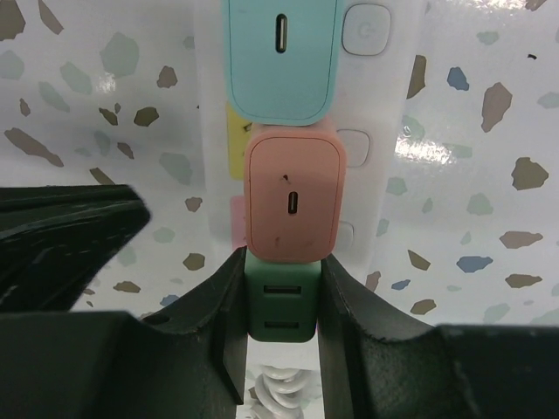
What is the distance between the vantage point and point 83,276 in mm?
124

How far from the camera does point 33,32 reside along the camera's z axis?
0.497ft

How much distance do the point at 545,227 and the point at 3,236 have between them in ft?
0.755

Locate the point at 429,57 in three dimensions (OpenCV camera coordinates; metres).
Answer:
(0.060, -0.066, 0.142)

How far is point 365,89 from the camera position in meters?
0.142

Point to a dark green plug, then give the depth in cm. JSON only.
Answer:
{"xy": [280, 306], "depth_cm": 11.1}

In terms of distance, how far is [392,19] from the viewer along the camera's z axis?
130 mm

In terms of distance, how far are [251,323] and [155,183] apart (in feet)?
0.450

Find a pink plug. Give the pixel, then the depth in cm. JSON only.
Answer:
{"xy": [293, 196], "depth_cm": 9.6}

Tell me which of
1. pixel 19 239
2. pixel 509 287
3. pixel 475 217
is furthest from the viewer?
pixel 509 287

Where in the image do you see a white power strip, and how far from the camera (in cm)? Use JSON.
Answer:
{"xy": [384, 105], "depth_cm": 14.6}

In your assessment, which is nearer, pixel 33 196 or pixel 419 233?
pixel 33 196

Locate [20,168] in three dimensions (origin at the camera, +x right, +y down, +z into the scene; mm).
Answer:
(-148, -26, 189)

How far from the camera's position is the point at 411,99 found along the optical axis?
15.2 centimetres

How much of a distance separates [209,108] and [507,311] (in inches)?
8.27

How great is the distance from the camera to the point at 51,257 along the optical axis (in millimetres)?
110

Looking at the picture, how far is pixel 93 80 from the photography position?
0.525ft

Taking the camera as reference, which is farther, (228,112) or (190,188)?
(190,188)

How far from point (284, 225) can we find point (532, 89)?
127mm

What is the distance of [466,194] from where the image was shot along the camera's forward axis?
0.173m

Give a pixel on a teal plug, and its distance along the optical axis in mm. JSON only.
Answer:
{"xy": [282, 51], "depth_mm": 82}
